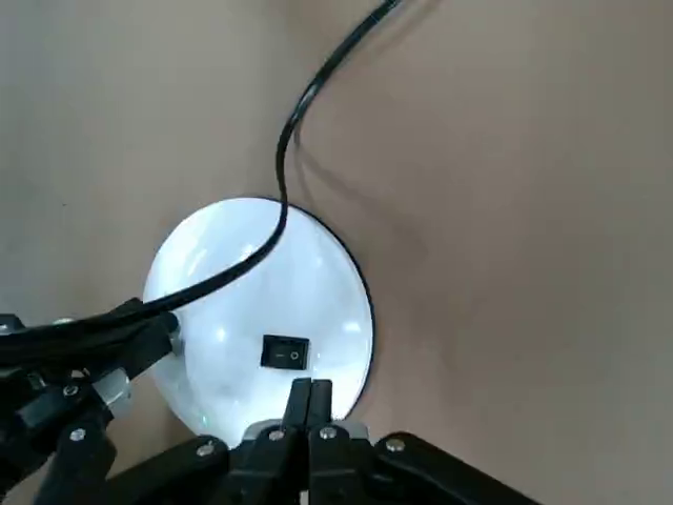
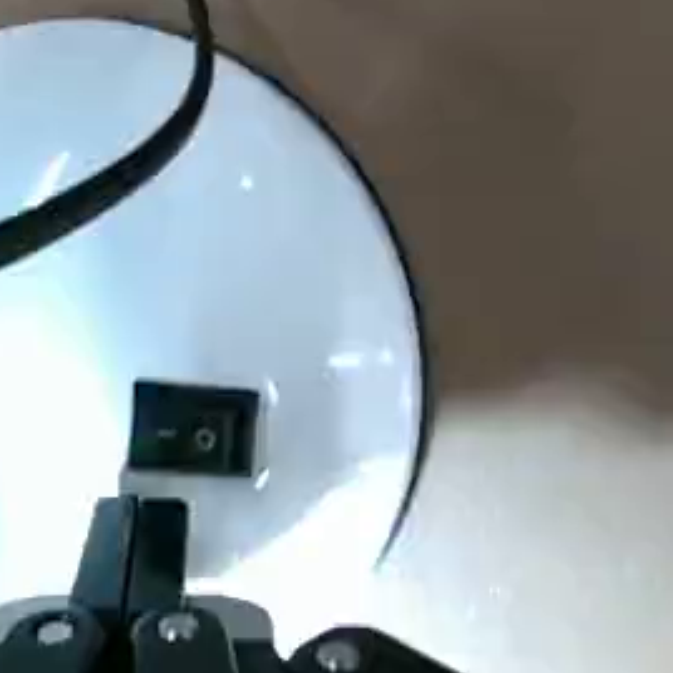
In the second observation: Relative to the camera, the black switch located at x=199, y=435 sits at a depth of 180 millimeters.
